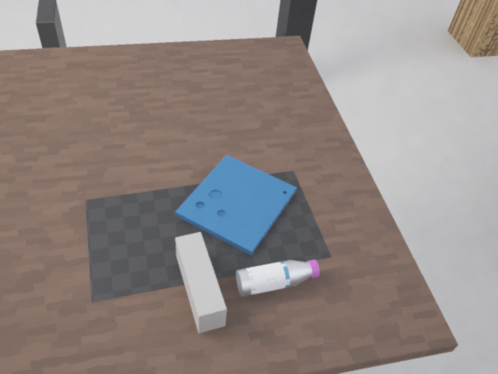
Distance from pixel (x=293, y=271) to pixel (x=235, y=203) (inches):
7.7
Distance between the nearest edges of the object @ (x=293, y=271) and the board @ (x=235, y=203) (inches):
1.7
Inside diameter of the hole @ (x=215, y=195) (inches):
1.1
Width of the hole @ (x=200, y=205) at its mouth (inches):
0.7
